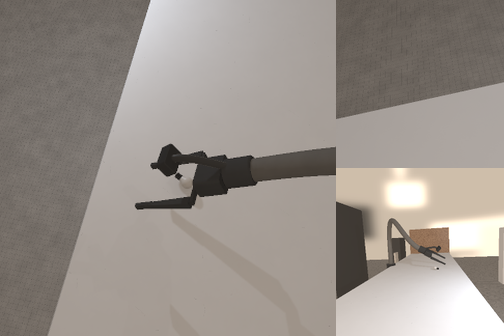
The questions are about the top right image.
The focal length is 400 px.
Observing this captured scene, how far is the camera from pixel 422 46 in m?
1.343

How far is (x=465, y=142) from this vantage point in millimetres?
195

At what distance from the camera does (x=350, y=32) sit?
5.016ft

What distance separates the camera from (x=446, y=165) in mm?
188
